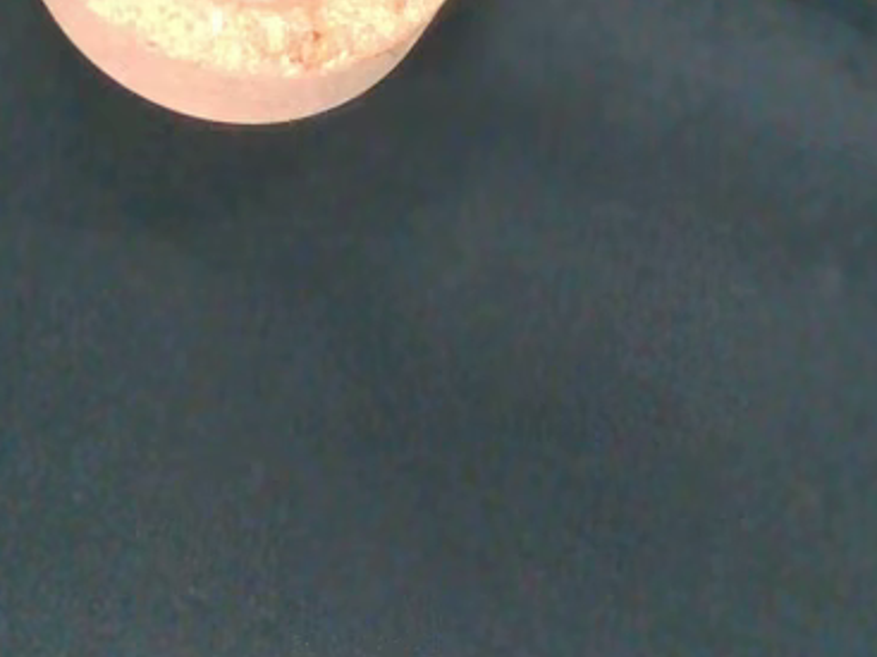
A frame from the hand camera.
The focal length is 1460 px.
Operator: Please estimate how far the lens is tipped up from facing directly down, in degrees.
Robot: 16
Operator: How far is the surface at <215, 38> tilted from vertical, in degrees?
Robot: 89
